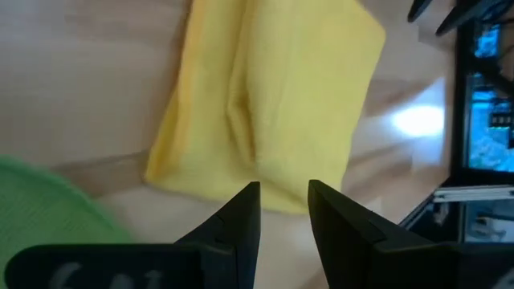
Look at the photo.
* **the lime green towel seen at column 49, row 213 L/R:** left
